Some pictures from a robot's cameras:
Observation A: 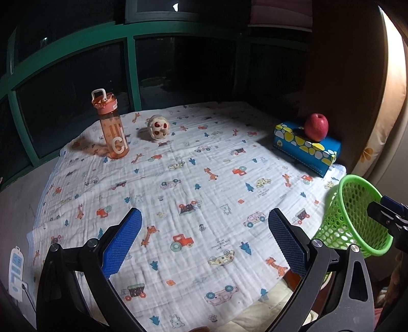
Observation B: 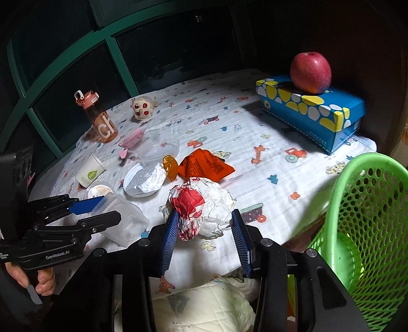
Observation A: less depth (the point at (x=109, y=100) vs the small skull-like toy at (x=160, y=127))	The point at (x=109, y=100)
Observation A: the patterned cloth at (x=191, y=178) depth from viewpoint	403 millimetres
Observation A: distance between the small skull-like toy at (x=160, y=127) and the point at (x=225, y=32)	623 millimetres
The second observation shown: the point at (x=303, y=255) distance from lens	62 millimetres
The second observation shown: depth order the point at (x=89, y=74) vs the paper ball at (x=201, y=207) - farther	The point at (x=89, y=74)
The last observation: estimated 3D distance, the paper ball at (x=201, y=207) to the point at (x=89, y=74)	820 millimetres
